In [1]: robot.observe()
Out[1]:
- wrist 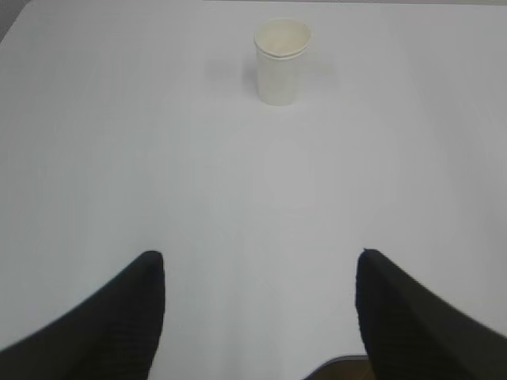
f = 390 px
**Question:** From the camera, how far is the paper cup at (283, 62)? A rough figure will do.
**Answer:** about 451 mm

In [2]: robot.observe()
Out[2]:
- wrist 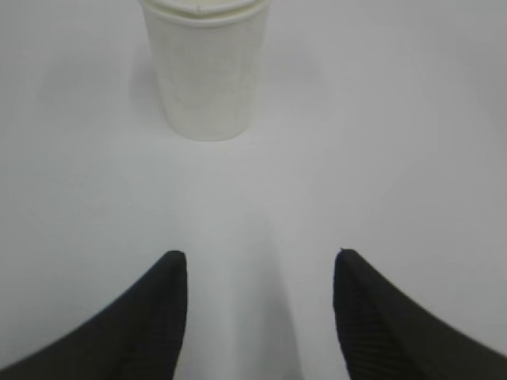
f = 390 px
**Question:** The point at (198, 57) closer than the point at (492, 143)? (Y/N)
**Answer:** Y

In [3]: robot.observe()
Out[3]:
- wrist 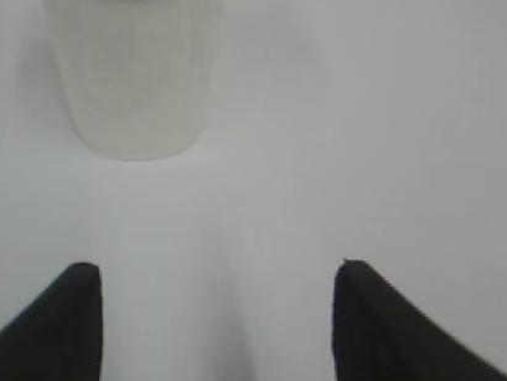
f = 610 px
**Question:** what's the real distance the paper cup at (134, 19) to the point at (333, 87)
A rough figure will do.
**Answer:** about 121 mm

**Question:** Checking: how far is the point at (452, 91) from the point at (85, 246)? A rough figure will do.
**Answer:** about 172 mm

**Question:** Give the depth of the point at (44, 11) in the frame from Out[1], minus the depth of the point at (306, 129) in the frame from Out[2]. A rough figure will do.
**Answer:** 392 mm

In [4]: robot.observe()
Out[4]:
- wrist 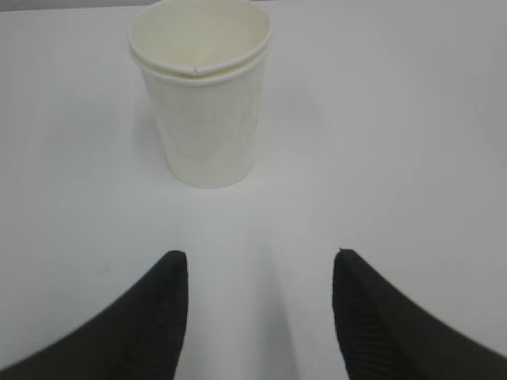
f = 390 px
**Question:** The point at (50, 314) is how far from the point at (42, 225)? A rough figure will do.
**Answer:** about 54 mm

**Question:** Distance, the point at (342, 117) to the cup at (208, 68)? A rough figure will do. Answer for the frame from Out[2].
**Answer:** about 106 mm

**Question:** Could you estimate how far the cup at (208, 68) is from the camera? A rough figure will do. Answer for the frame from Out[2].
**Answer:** about 187 mm

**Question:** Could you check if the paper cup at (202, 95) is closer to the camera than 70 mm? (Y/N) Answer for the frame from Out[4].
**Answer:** N

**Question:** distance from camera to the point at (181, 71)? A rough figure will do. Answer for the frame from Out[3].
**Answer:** about 197 mm

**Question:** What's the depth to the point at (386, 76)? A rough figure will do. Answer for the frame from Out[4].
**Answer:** about 320 mm

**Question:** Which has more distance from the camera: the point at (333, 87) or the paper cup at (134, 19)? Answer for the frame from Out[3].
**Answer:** the point at (333, 87)

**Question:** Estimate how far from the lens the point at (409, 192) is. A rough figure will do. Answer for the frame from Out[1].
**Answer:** about 430 mm

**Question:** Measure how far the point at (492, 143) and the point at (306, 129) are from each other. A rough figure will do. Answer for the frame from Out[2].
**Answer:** about 117 mm

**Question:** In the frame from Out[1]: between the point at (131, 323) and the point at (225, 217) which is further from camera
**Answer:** the point at (225, 217)

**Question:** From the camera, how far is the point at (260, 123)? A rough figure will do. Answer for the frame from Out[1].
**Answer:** about 494 mm

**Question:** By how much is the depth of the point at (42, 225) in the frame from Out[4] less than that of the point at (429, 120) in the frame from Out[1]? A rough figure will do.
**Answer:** 288 mm

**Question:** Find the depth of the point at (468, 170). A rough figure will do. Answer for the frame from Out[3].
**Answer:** about 244 mm

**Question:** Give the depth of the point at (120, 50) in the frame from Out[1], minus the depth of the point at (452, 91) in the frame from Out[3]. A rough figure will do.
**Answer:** 304 mm

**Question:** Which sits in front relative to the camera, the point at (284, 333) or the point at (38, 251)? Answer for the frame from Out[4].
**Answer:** the point at (284, 333)

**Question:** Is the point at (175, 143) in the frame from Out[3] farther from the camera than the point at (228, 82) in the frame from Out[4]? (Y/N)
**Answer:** Y

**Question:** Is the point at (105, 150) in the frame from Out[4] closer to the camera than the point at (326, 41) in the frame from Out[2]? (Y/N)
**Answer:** Y

